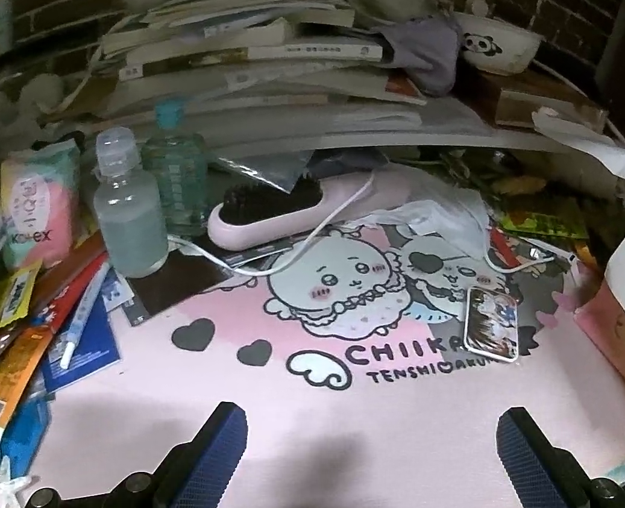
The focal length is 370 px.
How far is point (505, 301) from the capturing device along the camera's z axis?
26.2 cm

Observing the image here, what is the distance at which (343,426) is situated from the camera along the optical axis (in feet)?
0.61

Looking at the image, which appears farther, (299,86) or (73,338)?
(299,86)

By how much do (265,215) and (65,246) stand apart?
0.17m

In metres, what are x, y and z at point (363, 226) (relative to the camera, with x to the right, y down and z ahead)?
(0.046, -0.025, 0.331)

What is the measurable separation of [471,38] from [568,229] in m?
0.23

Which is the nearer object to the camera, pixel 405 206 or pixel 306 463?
pixel 306 463

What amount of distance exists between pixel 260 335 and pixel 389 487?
0.12 m

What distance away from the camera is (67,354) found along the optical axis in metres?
0.19

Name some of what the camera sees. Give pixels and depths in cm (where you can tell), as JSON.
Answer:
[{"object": "pink hairbrush", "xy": [302, 207], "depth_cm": 29.3}, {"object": "tissue pack", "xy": [39, 207]}, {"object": "bare pink mat", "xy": [307, 413], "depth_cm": 19.1}, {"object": "small photo card", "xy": [491, 325], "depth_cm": 24.2}, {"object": "panda bowl", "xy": [498, 44], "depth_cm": 31.2}]

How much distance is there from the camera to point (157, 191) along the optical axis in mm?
239

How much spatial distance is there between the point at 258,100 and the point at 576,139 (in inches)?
11.05

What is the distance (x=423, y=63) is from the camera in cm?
33.4

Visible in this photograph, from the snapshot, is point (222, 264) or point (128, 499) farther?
point (222, 264)

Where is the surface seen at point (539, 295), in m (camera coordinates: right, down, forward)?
(0.200, 0.032, 0.283)

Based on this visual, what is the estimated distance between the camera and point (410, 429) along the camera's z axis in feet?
0.61

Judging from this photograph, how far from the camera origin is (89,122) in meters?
0.30

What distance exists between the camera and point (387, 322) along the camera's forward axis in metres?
0.25
